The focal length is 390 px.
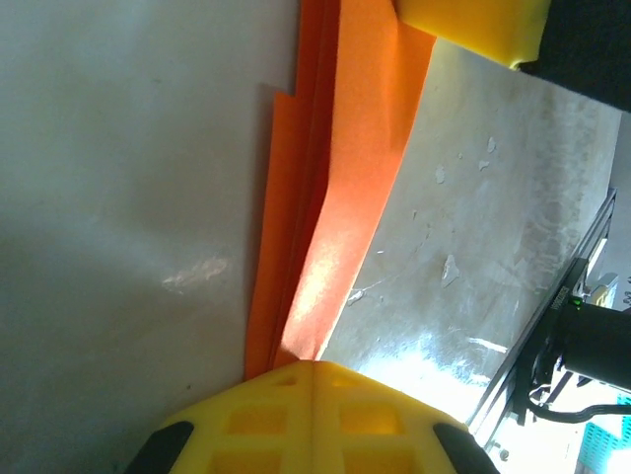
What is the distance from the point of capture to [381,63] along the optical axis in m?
0.090

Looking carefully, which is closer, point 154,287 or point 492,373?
point 154,287

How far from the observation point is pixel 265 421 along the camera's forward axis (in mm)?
72

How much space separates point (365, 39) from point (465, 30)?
2.1 centimetres

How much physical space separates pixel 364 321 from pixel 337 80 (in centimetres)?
6.7

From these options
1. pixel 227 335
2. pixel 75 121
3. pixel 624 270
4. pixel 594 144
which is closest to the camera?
pixel 75 121

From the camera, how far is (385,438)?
60 mm

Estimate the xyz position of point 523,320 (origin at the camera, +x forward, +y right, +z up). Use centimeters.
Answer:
(26.7, 14.9, -5.6)

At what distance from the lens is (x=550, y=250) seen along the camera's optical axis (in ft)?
0.958

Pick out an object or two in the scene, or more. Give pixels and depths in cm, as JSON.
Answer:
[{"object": "layered sheet", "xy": [345, 148], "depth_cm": 8.7}]

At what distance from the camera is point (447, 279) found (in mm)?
155

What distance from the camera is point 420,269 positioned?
135 millimetres

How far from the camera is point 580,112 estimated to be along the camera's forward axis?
28.3cm

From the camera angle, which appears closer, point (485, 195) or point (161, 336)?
point (161, 336)

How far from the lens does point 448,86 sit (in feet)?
0.412

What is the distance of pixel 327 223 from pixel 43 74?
2.24 inches

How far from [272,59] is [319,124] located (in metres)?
0.016

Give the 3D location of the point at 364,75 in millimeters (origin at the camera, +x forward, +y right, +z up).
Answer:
(86, 12, 37)
